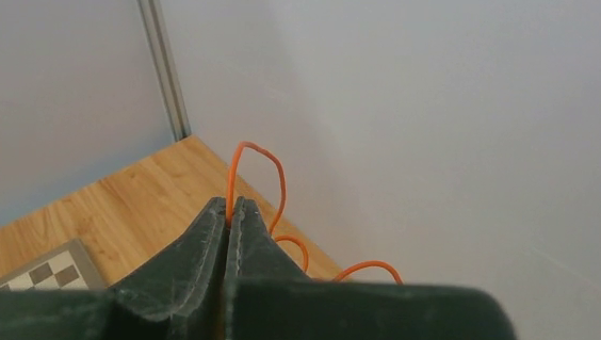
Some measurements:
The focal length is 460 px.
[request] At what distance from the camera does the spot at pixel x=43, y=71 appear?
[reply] Roughly 708 mm from the viewpoint.
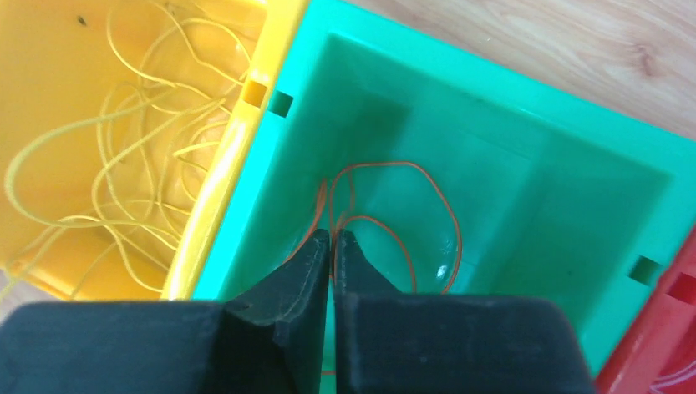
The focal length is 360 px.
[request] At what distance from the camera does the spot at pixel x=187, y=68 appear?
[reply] Roughly 195 mm from the viewpoint.
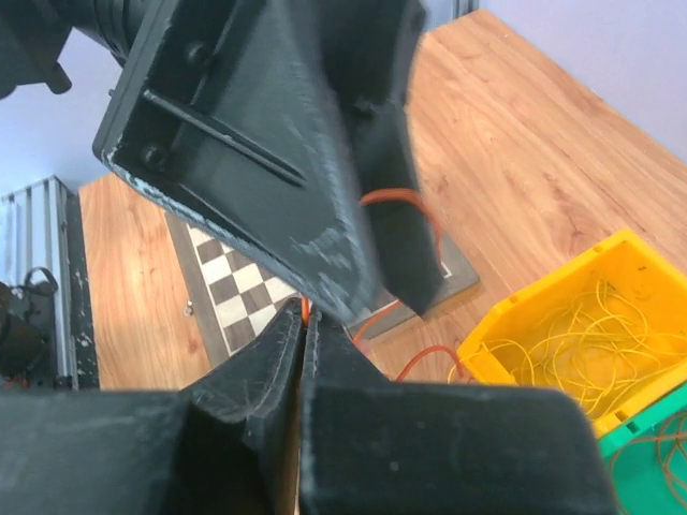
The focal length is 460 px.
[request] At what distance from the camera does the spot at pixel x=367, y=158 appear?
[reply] Roughly 171 mm from the viewpoint.
